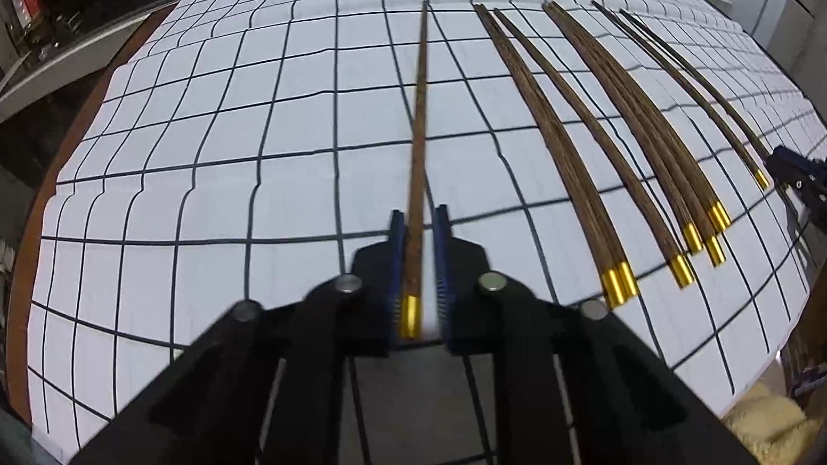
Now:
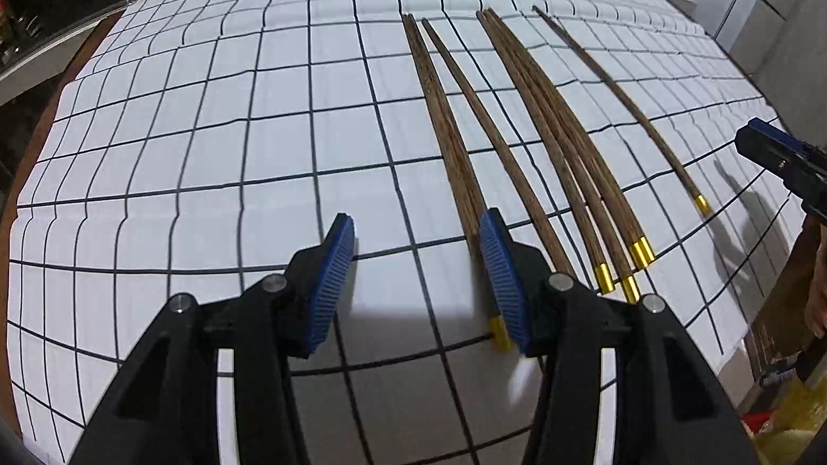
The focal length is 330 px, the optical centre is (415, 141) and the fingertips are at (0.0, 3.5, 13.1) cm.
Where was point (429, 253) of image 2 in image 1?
[539, 213]
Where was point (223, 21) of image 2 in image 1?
[293, 6]
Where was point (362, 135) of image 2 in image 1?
[456, 106]
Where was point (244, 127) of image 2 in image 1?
[331, 98]
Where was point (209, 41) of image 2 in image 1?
[281, 24]
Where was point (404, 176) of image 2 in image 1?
[504, 143]
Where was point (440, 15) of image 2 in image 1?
[509, 6]
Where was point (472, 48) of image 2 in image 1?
[544, 35]
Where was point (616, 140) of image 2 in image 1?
[684, 118]
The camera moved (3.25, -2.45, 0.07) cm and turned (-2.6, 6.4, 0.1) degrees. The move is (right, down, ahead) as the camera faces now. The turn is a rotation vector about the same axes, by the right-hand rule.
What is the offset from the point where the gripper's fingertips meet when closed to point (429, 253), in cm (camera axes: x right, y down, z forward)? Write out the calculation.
Match in image 1: (539, 213)
Lens distortion: too large to triangulate
Depth by eye ≈ 14.0 cm
Right of the camera ≈ 0.6 cm
Down from the camera ≈ 5.0 cm
From the fingertips = (right, down, depth) - fingertips = (0.6, 5.0, 14.0) - (0.0, 3.5, 13.1) = (0.6, 1.5, 0.9) cm
Between the fingers? maybe
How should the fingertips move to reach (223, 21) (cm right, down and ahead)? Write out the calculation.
Match in image 1: (293, 6)
Lens distortion: too large to triangulate
Depth by eye ≈ 23.9 cm
Right of the camera ≈ -16.9 cm
Down from the camera ≈ -10.6 cm
From the fingertips = (right, down, depth) - fingertips = (-16.9, -10.6, 23.9) - (0.0, 3.5, 13.1) = (-16.9, -14.1, 10.8) cm
Between the fingers? no
